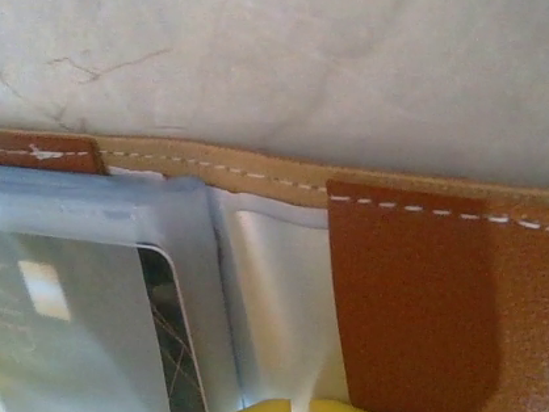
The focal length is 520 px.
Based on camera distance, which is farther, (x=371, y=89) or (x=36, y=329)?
(x=36, y=329)

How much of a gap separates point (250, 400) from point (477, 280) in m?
0.05

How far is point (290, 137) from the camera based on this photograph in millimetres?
73

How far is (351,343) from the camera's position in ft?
0.25

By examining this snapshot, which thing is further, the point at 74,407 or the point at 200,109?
the point at 74,407

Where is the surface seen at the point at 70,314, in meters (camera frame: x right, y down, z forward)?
(-0.035, 0.018, 0.088)

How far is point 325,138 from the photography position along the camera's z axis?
7.0 centimetres

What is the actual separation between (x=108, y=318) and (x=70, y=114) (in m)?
0.04

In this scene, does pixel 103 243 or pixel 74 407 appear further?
pixel 74 407

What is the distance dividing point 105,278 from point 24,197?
0.02m

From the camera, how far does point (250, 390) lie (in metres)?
0.10

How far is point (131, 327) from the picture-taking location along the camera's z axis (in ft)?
0.27

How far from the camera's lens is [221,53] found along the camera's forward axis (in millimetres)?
73

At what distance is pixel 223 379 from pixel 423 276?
42 mm

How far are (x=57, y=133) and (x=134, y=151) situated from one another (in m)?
0.02

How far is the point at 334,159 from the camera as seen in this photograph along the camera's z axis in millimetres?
71

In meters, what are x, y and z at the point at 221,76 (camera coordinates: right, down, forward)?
(-0.007, -0.018, 0.074)

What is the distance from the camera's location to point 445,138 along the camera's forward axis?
6.2 centimetres

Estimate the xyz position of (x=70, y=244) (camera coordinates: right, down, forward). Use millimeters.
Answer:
(-31, 6, 80)

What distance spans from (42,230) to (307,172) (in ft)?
0.14

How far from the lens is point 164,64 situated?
0.08 m
